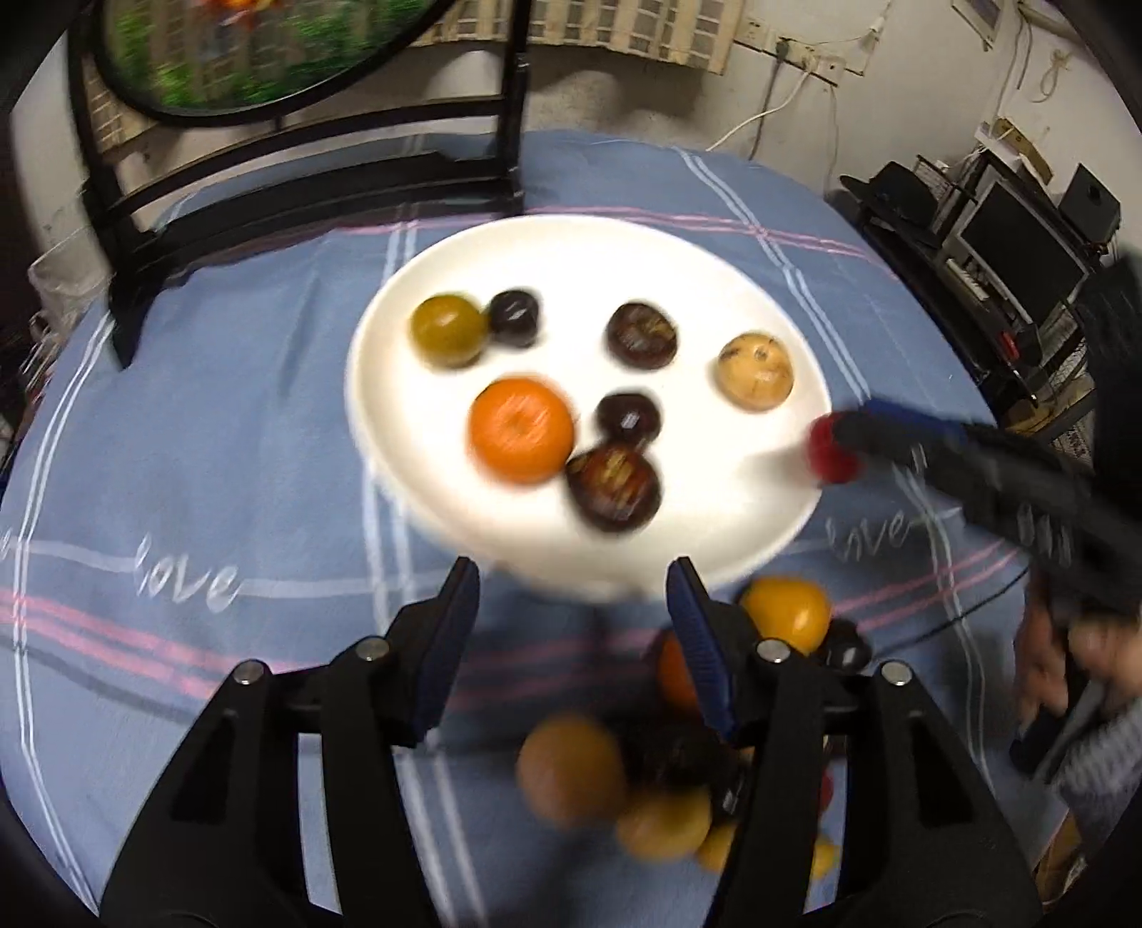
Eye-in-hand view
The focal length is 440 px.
> If pixel size alone were used to judge real size, would that method overestimate or underestimate the brown round fruit at <569, 768> relative to the dark fruit at <640, 336>?
Overestimate
> If a photographer sorted just the dark fruit at <640, 336> and the brown round fruit at <569, 768> into near and far layers, would the brown round fruit at <569, 768> go in the foreground or the background?
The foreground
> Scrolling through this picture from its lower end, which of the dark fruit at <640, 336> or the brown round fruit at <569, 768> do you come across first?
The brown round fruit
> If your eyes travel up the frame, which of the brown round fruit at <569, 768> or the dark fruit at <640, 336> is the final one they meet?
The dark fruit
